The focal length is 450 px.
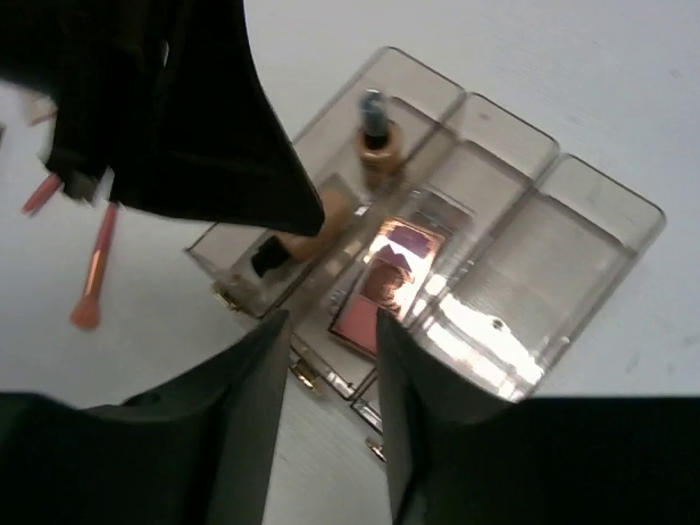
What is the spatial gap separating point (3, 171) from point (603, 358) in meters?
0.58

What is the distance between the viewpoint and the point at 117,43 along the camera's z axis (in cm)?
12.4

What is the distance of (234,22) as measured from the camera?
14.1 cm

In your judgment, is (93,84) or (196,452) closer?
(196,452)

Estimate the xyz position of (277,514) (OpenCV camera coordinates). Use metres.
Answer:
(-0.053, 0.183, 0.319)

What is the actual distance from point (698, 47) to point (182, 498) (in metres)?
0.50

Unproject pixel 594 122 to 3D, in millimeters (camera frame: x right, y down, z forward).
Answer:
(205, -117, 370)

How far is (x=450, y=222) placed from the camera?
360mm

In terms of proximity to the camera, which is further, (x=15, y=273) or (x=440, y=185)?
(x=15, y=273)

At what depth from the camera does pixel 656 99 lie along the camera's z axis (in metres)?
0.37

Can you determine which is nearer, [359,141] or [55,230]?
[359,141]

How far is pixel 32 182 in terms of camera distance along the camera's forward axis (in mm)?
444

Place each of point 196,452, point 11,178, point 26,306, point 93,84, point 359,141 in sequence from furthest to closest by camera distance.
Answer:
point 11,178
point 26,306
point 359,141
point 93,84
point 196,452

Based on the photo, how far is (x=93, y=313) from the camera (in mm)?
385

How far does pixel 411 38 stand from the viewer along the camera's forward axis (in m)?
0.42

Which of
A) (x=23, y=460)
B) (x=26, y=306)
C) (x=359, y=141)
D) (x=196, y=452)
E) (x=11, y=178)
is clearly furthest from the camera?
(x=11, y=178)

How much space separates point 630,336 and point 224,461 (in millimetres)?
332

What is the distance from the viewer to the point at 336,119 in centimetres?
40.9

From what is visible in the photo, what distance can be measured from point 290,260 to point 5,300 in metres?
0.28

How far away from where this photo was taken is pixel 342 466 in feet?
1.06

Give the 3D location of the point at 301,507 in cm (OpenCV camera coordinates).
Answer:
(-3.5, 17.8, 31.8)

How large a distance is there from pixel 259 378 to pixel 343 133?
335 mm

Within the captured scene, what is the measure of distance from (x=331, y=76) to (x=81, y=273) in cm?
29.5
